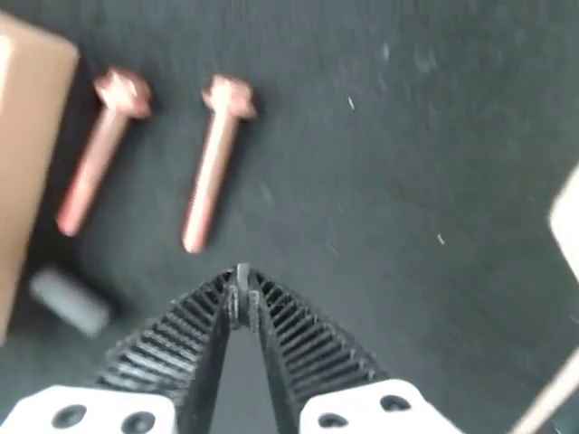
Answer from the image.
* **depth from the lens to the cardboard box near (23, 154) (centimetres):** 15.9
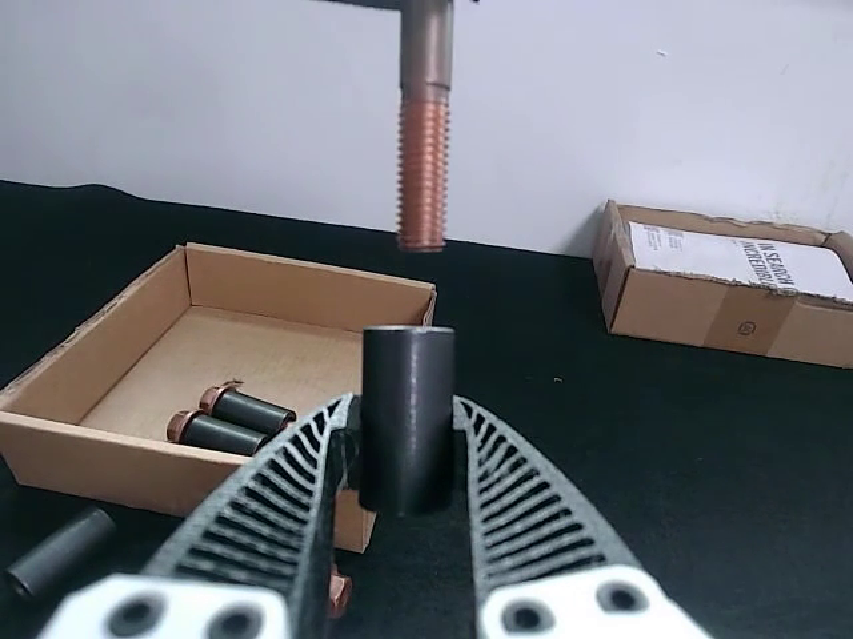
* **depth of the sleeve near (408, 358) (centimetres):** 12.0
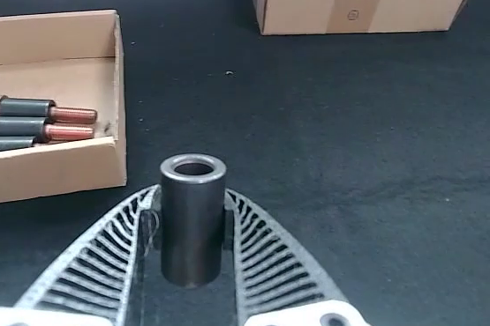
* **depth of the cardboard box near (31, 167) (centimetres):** 23.7
